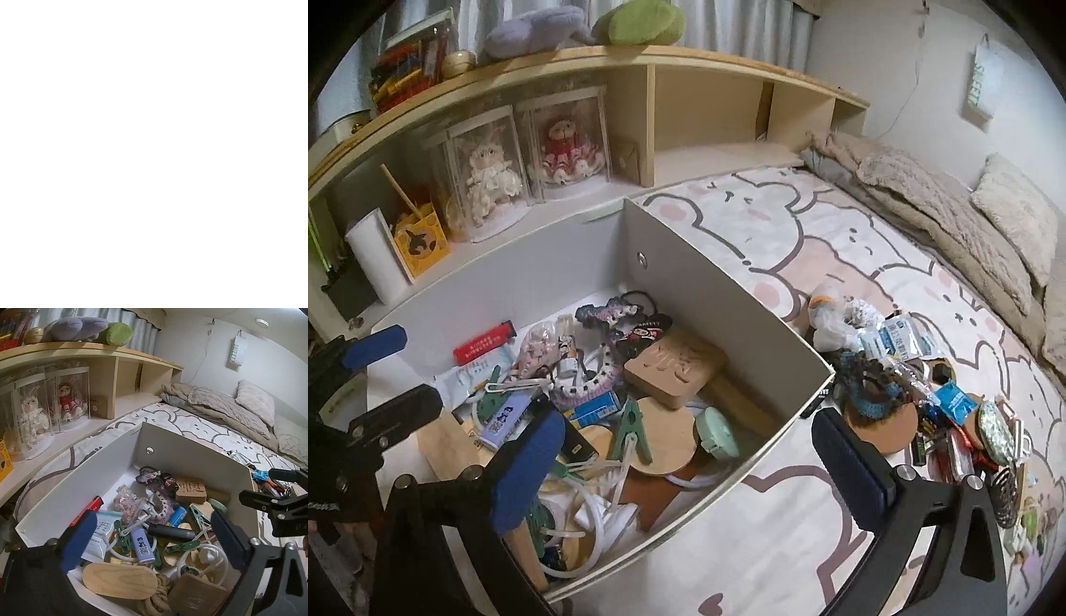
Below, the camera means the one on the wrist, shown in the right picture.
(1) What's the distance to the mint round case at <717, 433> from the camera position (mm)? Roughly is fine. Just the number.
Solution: 218
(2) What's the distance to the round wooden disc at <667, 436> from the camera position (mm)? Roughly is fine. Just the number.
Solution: 220
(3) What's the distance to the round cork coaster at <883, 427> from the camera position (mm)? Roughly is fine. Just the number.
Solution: 258
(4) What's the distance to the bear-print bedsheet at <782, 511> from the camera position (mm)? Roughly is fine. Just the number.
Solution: 214
